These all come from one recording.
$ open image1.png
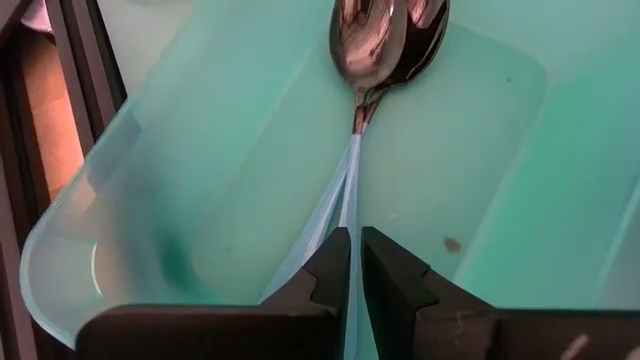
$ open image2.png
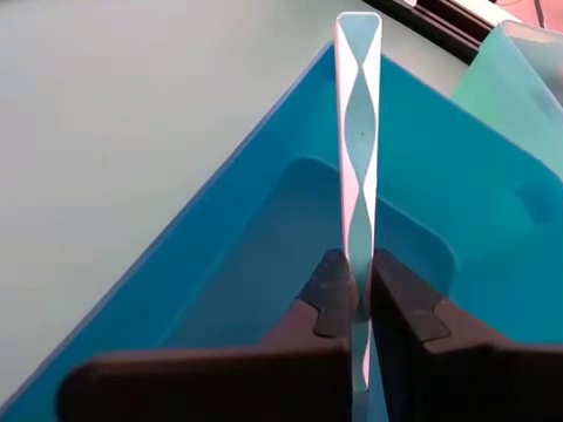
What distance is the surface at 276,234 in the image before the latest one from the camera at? ~14.6 centimetres
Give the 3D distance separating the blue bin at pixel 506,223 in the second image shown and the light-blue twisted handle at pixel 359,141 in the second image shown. ~13.4 centimetres
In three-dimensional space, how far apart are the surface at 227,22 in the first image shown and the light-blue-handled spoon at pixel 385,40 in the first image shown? ~8.6 centimetres
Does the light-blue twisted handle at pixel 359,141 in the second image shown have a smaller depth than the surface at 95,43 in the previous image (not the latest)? yes
